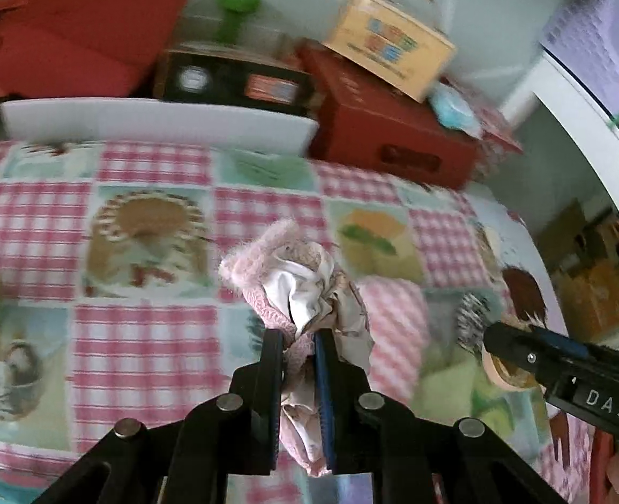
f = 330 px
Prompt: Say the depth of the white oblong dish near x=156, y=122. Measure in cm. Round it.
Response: The depth is 33 centimetres.

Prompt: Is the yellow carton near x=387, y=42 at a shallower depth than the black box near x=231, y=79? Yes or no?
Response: No

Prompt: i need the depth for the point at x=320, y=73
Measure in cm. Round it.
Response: It's 48 centimetres away.

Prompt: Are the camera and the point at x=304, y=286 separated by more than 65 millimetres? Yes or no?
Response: Yes

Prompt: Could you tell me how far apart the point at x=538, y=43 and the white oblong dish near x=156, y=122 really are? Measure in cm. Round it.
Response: About 92 centimetres apart.

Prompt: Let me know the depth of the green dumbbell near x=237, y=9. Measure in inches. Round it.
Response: The camera is 17 inches from the green dumbbell near x=237, y=9.

